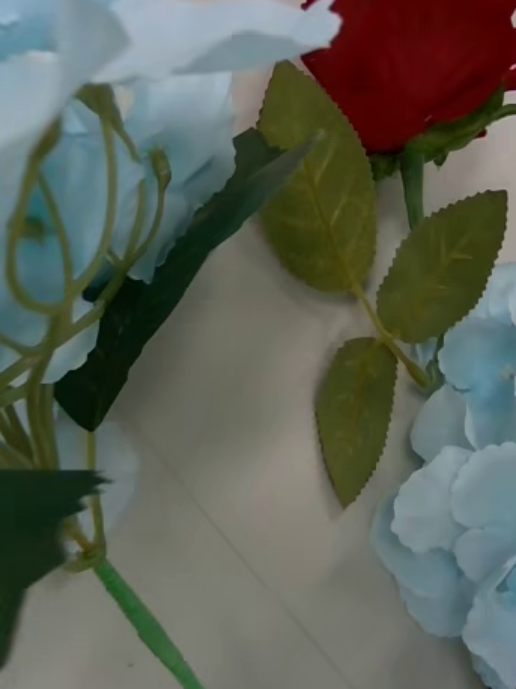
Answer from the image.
**Question:** How far is point (453,600) from me, looking through this camera in inches? Format: JSON
**Answer:** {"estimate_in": 7.7}

**Question:** point (412,563) further than 20 inches from cam
Format: JSON
**Answer:** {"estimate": false}

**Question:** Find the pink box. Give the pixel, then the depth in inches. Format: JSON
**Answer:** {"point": null, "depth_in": null}

**Question:** Give the pixel coordinates of the red flower. Format: JSON
**Answer:** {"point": [421, 27]}

